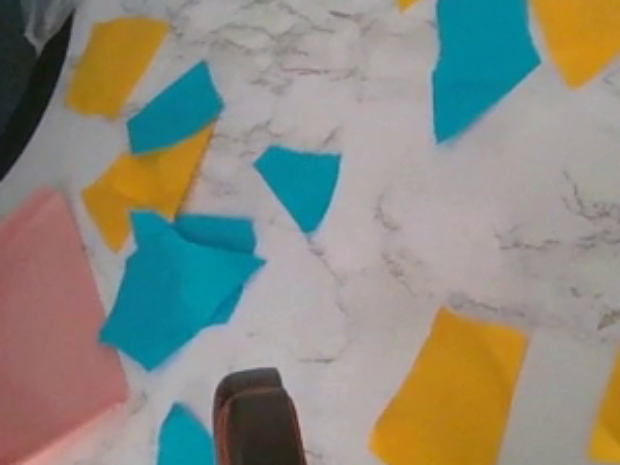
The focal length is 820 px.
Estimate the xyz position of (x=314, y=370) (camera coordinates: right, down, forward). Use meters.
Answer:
(0.002, 0.057, 0.335)

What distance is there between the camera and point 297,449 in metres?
0.15

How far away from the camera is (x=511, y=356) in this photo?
0.943 feet

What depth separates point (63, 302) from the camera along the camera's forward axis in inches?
17.23

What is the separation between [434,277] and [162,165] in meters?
0.17

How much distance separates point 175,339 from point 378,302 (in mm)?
110

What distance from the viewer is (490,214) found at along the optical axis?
0.31 m

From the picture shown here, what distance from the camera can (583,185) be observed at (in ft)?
0.95

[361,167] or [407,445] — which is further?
[361,167]

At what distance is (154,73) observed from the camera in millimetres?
445

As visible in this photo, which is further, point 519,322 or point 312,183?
point 312,183

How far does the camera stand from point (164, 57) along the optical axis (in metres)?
0.44

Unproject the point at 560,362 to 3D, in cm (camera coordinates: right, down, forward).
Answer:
(8.6, 4.4, 27.6)

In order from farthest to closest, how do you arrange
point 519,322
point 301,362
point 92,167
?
1. point 92,167
2. point 301,362
3. point 519,322

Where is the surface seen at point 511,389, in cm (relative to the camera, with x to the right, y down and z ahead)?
(7.1, 5.5, 28.4)

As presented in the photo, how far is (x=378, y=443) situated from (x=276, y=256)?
0.316 ft

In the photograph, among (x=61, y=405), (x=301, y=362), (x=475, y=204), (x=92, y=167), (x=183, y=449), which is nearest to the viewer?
(x=475, y=204)

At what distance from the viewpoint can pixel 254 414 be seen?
158 millimetres

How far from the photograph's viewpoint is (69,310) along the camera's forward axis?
0.43 m

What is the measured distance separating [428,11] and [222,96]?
114mm

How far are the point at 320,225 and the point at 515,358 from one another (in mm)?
106

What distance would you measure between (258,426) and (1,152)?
391 mm
